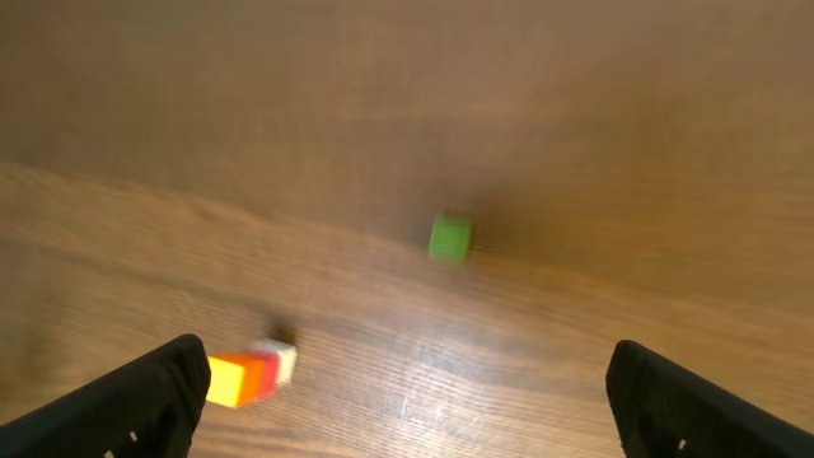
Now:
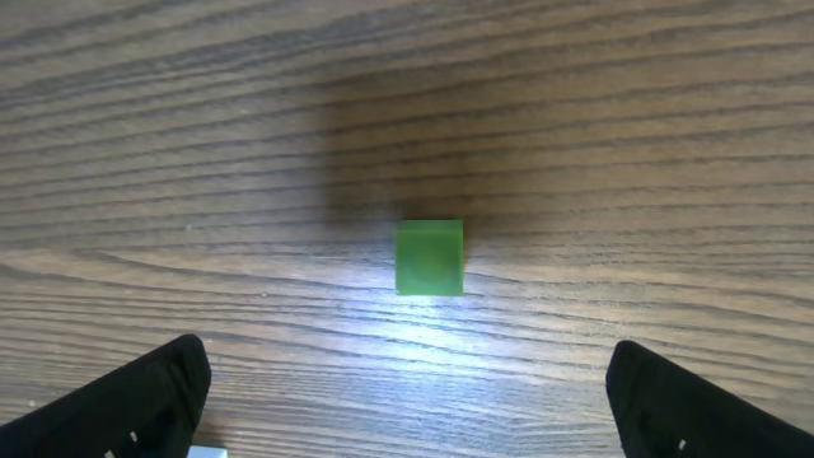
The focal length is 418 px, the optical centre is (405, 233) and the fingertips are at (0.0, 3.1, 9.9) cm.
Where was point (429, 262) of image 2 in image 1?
[449, 237]
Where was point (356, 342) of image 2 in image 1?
[396, 289]
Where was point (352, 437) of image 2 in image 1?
[378, 353]
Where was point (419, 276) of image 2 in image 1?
[442, 246]
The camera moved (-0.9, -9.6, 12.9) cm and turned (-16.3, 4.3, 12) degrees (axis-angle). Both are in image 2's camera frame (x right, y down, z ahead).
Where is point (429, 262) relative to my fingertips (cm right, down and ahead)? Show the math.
In image 1: (449, 237)
Lens distortion: small
Without the rotation = (449, 237) rotated by (16.3, -4.3, -12) degrees = (406, 110)
Shift in y = 110 − 262 = -152 px
Pixels from centre = 110 − 233 = -123 px
Depth = (focal length × move down − pixels from centre × move ahead) ÷ shift = (418 × (-9.6) − (-123) × 12.9) ÷ (-152) = (-4012.8 − (-1586.7)) ÷ (-152) = -2426.1 ÷ (-152) = 16.0 cm
Right of the camera = (x − centre x) × depth ÷ focal length = (429 − 405) × 16.0 ÷ 418 = 0.9 cm
Down from the camera = (y − centre y) × depth ÷ focal length = (262 − 233) × 16.0 ÷ 418 = 1.1 cm
Offset = (right, down, depth) − fingertips = (0.9, 1.1, 16.0) − (0.0, 3.1, 9.9) = (0.9, -2.0, 6.1) cm
Would closing now pinch that exact spot? no
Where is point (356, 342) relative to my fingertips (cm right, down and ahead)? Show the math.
In image 1: (396, 289)
Lens distortion: small
Without the rotation = (396, 289) rotated by (16.3, -4.3, -12) degrees = (364, 174)
Shift in y = 174 − 342 = -168 px
Pixels from centre = 174 − 233 = -59 px
Depth = (focal length × move down − pixels from centre × move ahead) ÷ shift = (418 × (-9.6) − (-59) × 12.9) ÷ (-168) = (-4012.8 − (-761.1)) ÷ (-168) = -3251.7 ÷ (-168) = 19.4 cm
Right of the camera = (x − centre x) × depth ÷ focal length = (356 − 405) × 19.4 ÷ 418 = -2.3 cm
Down from the camera = (y − centre y) × depth ÷ focal length = (342 − 233) × 19.4 ÷ 418 = 5.1 cm
Offset = (right, down, depth) − fingertips = (-2.3, 5.1, 19.4) − (0.0, 3.1, 9.9) = (-2.3, 2.0, 9.5) cm
Would closing now pinch that exact spot? no
